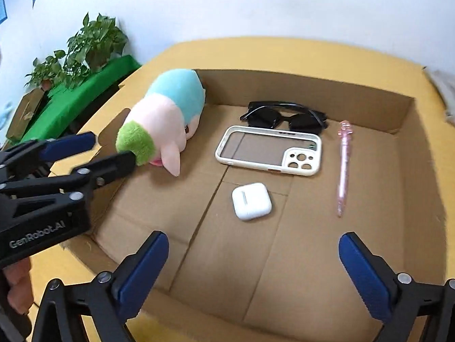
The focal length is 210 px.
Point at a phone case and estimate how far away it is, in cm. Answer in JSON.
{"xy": [246, 147], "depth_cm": 32.5}
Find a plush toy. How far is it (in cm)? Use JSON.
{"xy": [157, 128], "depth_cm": 25.4}
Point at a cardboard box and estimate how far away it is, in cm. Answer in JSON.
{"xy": [266, 288], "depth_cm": 20.1}
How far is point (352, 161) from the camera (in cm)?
29.0
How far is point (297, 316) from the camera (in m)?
0.178
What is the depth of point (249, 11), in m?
0.637
